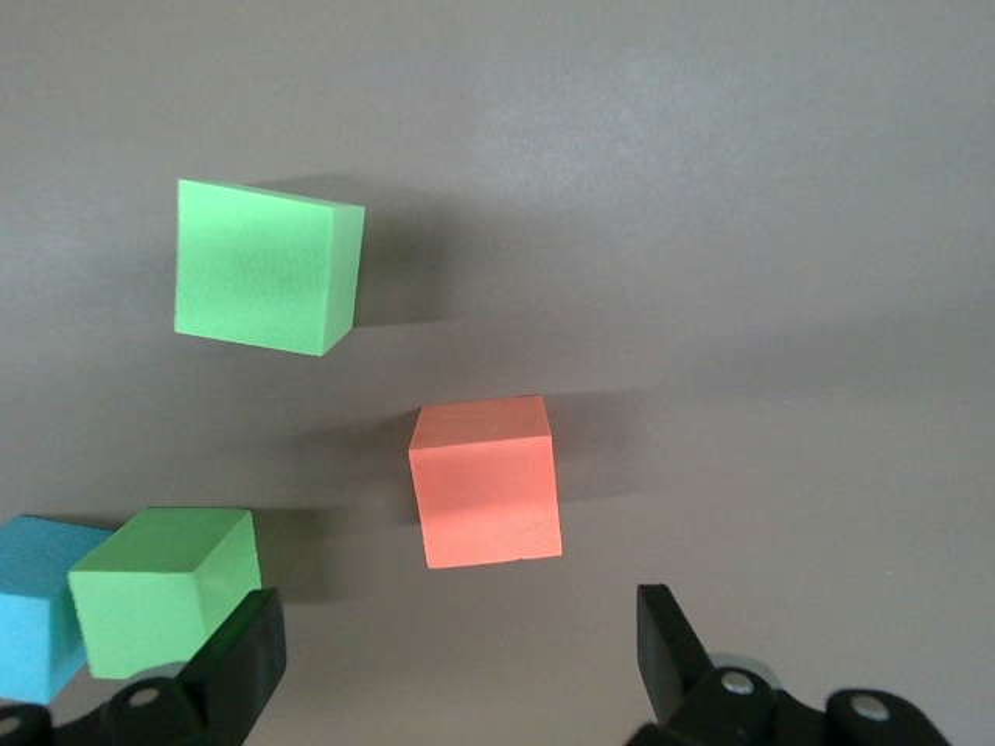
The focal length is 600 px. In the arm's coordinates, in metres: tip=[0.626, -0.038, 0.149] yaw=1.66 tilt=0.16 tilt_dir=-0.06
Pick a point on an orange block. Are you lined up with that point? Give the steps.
Orange block: pixel (485, 484)
Spot straight below the gripper: (478, 451)
Gap right in the image ~ 0.003 m
Gap up in the image ~ -0.015 m
Image right, in the arm's axes = (cos(yaw), sin(yaw)) = (cos(1.66), sin(1.66)) = (-0.089, 0.996)
Image up, in the arm's axes = (-sin(yaw), cos(yaw)) = (-0.996, -0.089)
Move = gap right * image right + gap up * image up = 0.003 * (-0.089, 0.996) + (-0.015) * (-0.996, -0.089) = (0.015, 0.004) m
Target = tip + move = (0.626, -0.038) + (0.015, 0.004) = (0.641, -0.034) m
Length of the move = sqrt(0.015**2 + 0.004**2) = 0.016 m
Lined up (within 0.02 m)? 0.016 < 0.02, so yes
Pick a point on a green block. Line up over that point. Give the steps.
Green block: pixel (268, 269)
Spot straight below the gripper: (478, 451)
Gap right in the image ~ -0.081 m
Gap up in the image ~ 0.079 m
Image right, in the arm's axes = (cos(yaw), sin(yaw)) = (cos(1.66), sin(1.66)) = (-0.089, 0.996)
Image up, in the arm's axes = (-sin(yaw), cos(yaw)) = (-0.996, -0.089)
Move = gap right * image right + gap up * image up = -0.081 * (-0.089, 0.996) + 0.079 * (-0.996, -0.089) = (-0.071, -0.088) m
Target = tip + move = (0.626, -0.038) + (-0.071, -0.088) = (0.555, -0.126) m
Length of the move = sqrt((-0.071)**2 + (-0.088)**2) = 0.113 m
Lined up already (within 0.02 m)? 0.113 >= 0.02, so no
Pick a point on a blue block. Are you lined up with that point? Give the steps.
Blue block: pixel (39, 623)
Spot straight below the gripper: (478, 451)
Gap right in the image ~ -0.211 m
Gap up in the image ~ -0.087 m
Image right, in the arm's axes = (cos(yaw), sin(yaw)) = (cos(1.66), sin(1.66)) = (-0.089, 0.996)
Image up, in the arm's axes = (-sin(yaw), cos(yaw)) = (-0.996, -0.089)
Move = gap right * image right + gap up * image up = -0.211 * (-0.089, 0.996) + (-0.087) * (-0.996, -0.089) = (0.105, -0.202) m
Target = tip + move = (0.626, -0.038) + (0.105, -0.202) = (0.731, -0.240) m
Length of the move = sqrt(0.105**2 + (-0.202)**2) = 0.228 m
Lined up (within 0.02 m)? 0.228 >= 0.02, so no
